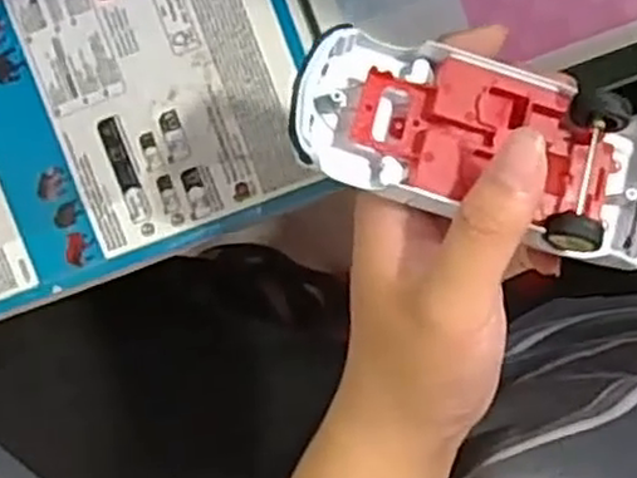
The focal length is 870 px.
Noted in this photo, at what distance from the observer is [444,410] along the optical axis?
294mm

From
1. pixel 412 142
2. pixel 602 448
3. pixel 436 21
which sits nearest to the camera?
pixel 412 142

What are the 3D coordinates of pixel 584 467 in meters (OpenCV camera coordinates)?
(0.100, 0.086, 0.324)

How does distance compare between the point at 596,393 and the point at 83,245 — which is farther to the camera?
the point at 83,245

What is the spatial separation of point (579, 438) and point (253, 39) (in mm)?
214

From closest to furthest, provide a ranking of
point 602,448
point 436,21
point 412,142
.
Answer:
1. point 412,142
2. point 602,448
3. point 436,21

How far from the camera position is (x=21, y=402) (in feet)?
1.79

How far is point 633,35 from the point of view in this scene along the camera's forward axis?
36.1 centimetres

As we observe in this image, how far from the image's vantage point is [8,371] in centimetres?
54.7

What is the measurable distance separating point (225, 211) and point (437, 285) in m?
0.14

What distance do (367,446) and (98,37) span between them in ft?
0.69

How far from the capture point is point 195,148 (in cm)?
38.4

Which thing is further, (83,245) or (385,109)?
(83,245)

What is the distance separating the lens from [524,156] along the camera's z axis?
0.27 meters

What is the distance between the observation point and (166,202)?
387mm

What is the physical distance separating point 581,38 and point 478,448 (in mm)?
180

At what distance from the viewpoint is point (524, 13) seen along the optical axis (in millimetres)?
367

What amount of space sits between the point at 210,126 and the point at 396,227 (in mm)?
120

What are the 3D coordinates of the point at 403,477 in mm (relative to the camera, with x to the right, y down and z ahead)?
(31, 87, 316)

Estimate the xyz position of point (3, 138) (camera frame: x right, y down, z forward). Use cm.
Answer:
(-13.9, -4.4, 38.9)

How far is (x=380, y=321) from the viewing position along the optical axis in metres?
0.30

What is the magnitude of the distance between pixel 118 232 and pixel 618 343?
0.23 m

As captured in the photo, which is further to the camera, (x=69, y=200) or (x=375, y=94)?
(x=69, y=200)
